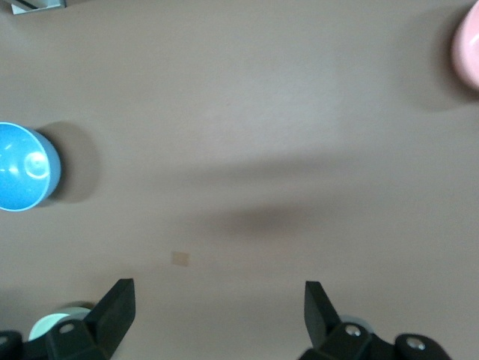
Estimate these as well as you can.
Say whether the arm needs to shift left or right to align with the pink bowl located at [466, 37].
For the pink bowl located at [466, 37], it's right.
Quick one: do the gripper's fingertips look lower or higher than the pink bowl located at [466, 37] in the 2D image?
The gripper's fingertips are lower in the 2D image.
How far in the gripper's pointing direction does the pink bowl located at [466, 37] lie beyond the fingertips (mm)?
221 millimeters along the approach axis.
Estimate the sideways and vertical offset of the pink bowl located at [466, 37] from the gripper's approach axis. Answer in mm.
Go 295 millimeters right and 215 millimeters up.
